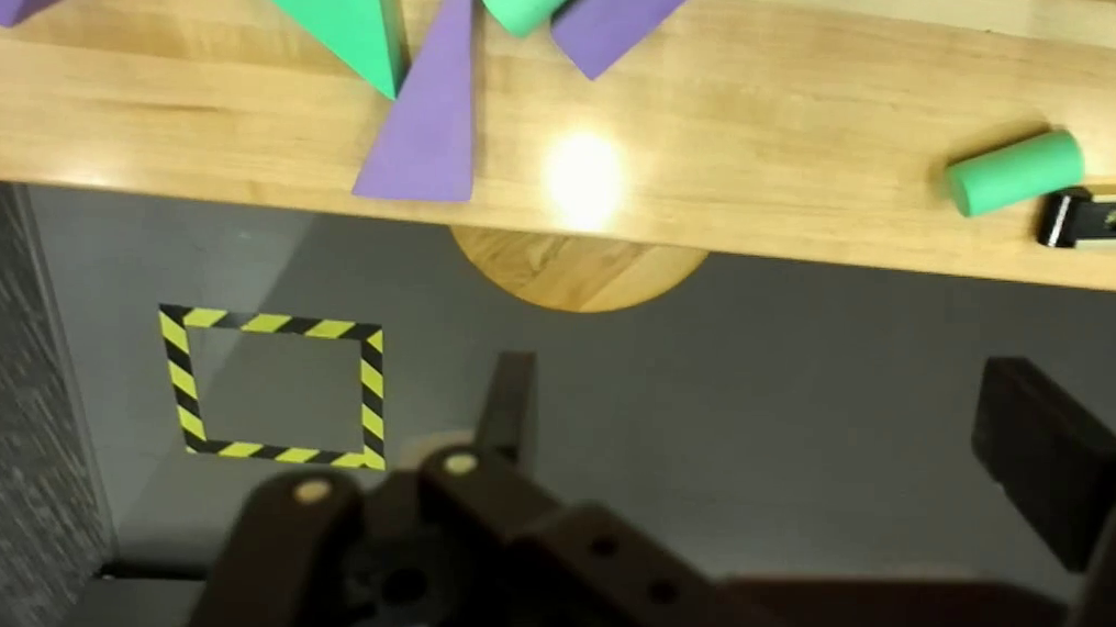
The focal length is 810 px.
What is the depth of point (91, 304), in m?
1.787
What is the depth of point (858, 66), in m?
0.505
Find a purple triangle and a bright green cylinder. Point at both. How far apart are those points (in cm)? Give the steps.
Purple triangle: pixel (430, 111), depth ≈ 47.2 cm
Bright green cylinder: pixel (1015, 171), depth ≈ 51.2 cm
Gap across the image ≈ 36.4 cm
Depth gap = 51.2 - 47.2 = 4.0 cm
Distance = √(gap across the image² + depth gap²) = √(36.4² + 4.0²) = 36.6 cm
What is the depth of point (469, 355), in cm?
192.1
